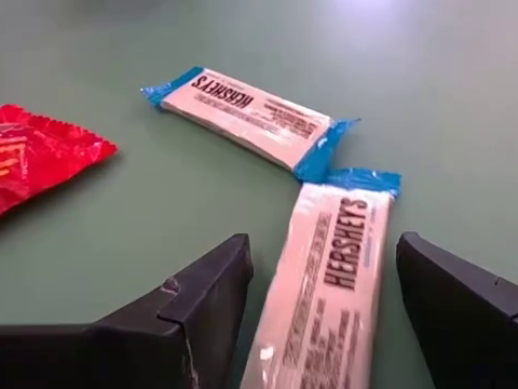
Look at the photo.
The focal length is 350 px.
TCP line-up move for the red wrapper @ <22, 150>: 12 centimeters left, 2 centimeters up
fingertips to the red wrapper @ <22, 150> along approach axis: 4 centimeters
